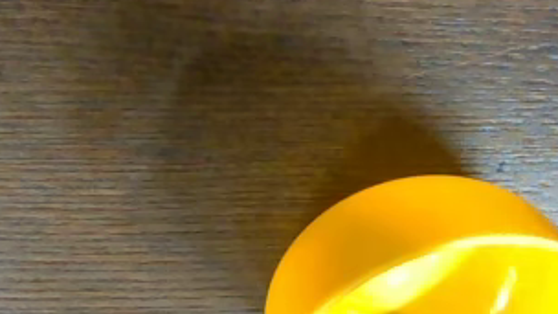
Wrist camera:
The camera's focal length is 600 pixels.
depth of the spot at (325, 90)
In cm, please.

approx. 12.4 centimetres

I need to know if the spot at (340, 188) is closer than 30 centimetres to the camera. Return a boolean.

true

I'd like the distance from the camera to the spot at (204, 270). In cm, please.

approx. 13.4 centimetres

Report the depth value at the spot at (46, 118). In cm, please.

approx. 11.6 centimetres

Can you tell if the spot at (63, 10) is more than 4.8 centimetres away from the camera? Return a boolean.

true

